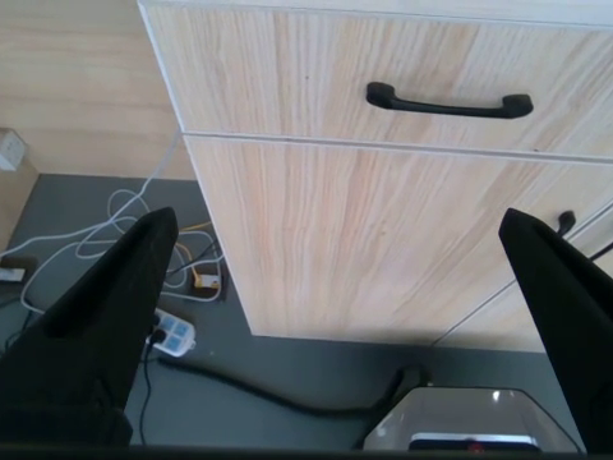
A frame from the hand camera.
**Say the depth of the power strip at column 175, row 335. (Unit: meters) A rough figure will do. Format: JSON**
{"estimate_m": 1.01}

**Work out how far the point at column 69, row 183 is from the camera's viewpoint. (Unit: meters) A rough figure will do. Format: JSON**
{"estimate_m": 1.17}

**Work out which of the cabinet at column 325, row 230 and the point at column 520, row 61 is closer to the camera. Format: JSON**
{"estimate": "point at column 520, row 61"}

